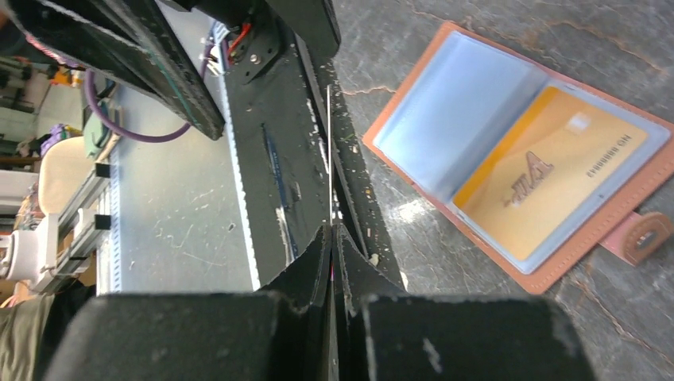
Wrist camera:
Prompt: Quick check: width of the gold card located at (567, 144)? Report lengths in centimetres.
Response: 5.4

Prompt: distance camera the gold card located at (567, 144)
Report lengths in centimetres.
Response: 18.0

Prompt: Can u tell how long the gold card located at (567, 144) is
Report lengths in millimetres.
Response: 85

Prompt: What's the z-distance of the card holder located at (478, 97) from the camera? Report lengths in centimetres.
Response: 21.2

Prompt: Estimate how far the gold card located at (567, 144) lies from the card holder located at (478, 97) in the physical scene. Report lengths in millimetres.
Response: 57

